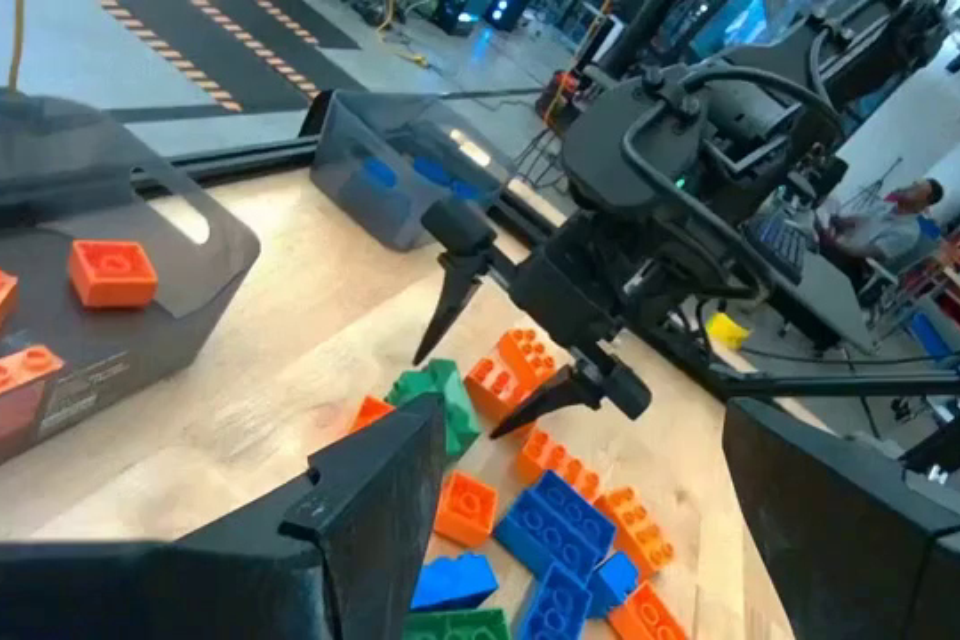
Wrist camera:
(1) Could you work out how far sideways the hand needs to shift to line up with the orange brick at [466, 505]? Roughly is fine. Tell me briefly.
Solution: Maybe 5 cm left.
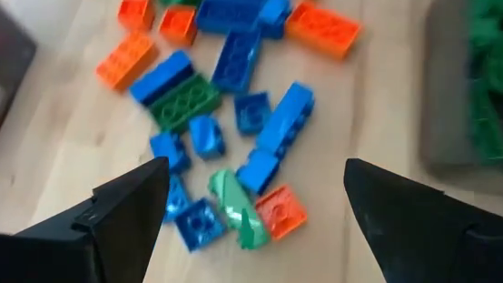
(2) Could you work out how far sideways the hand needs to shift to line up with the small blue square plastic brick at [202, 227]? Roughly is fine. Tell me briefly.
Solution: Maybe 3 cm left.
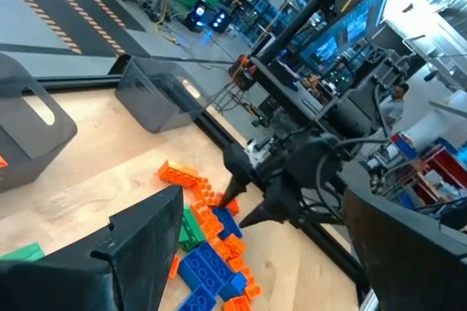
(3) Could you work out how far sideways the hand needs to shift to line up with the green block at [30, 253]? Roughly is fine. Tell me briefly.
Solution: Maybe 20 cm left.
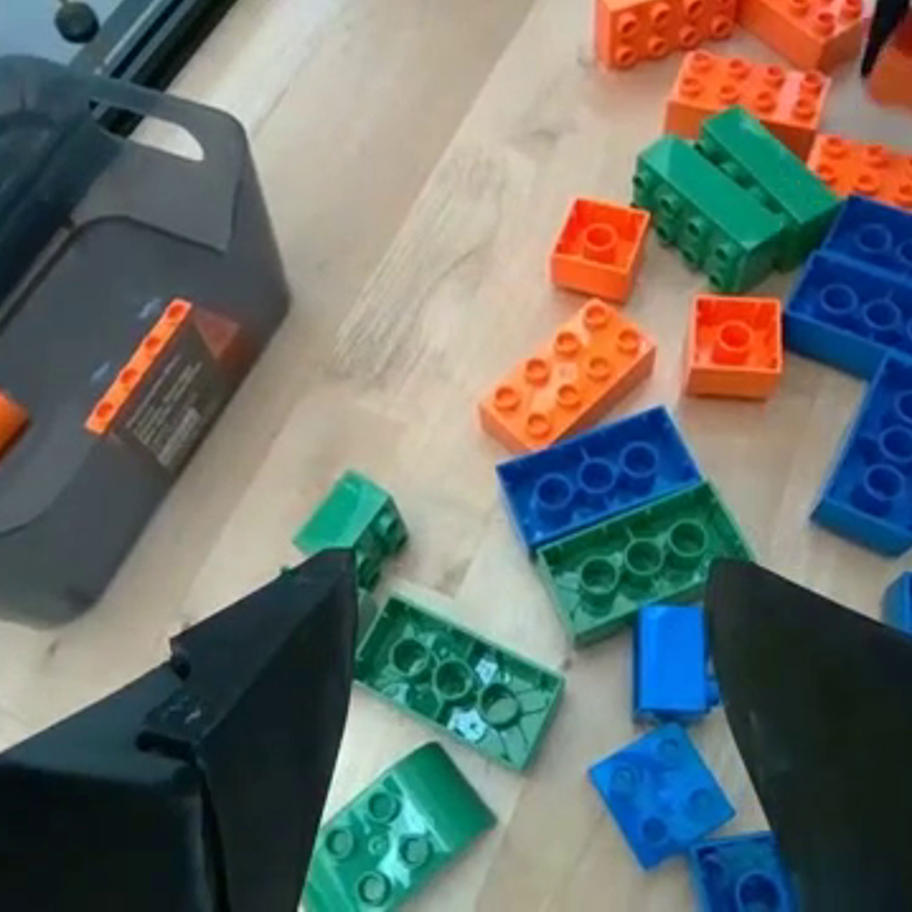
(4) Could you work out how far sideways the hand needs to shift to line up with the green block at [717, 224]? Roughly is fine. Tell me briefly.
Solution: Maybe 9 cm right.
